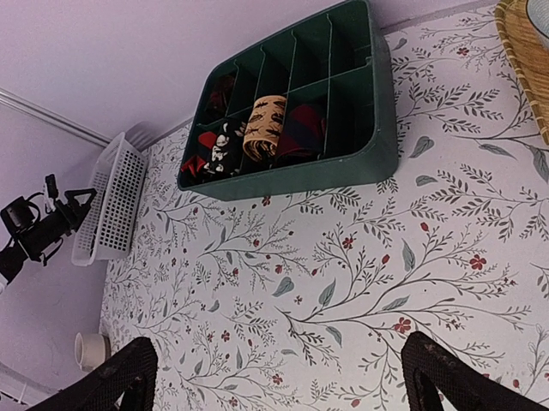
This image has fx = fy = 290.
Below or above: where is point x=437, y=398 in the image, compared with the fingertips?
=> Below.
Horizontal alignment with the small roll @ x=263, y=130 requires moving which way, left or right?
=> Left.
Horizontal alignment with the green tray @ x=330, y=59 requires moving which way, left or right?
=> Right.
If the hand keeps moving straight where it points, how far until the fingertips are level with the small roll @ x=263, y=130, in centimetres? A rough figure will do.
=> 27 cm.
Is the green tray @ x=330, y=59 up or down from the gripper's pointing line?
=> Up.
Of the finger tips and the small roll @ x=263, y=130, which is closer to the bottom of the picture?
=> The finger tips.
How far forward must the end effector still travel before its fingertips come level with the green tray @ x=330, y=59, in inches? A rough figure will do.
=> 11 in.
